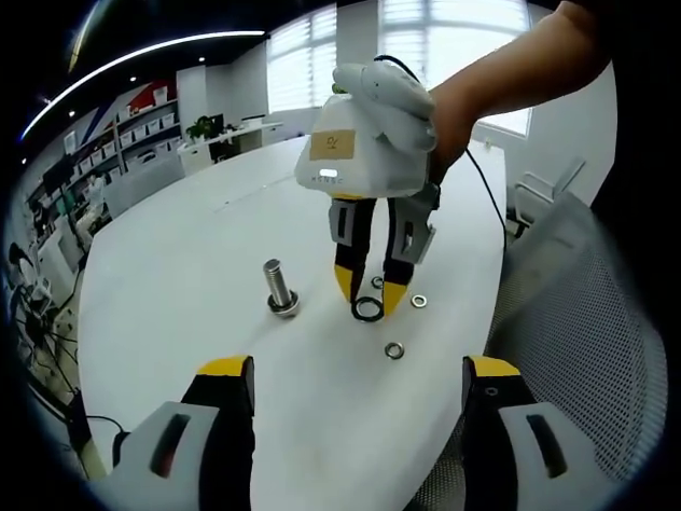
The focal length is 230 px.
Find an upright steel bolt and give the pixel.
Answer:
(280,289)

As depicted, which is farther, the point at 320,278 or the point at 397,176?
the point at 320,278

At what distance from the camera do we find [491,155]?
1048 mm

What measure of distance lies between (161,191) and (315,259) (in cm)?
90.3

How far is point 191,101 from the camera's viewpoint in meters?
3.000

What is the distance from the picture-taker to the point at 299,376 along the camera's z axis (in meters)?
0.191

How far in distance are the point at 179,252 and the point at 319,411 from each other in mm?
381

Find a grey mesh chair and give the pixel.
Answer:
(577, 321)

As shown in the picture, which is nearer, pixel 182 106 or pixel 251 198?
pixel 251 198

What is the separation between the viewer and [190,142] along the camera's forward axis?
241.2 cm

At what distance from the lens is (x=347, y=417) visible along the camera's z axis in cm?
15.8

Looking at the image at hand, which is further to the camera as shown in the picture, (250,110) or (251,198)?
(250,110)

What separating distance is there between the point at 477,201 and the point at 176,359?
0.678m

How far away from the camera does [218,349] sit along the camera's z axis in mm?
210

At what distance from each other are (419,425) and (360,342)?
4.08 inches

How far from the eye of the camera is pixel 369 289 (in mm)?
278

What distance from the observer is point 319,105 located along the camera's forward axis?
127.12 inches

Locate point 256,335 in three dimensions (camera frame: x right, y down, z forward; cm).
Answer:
(-9.2, 8.7, 22.8)

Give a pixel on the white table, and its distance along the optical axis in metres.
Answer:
(190,267), 0.325 metres

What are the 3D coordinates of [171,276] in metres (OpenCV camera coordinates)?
(-0.286, 0.033, 0.309)
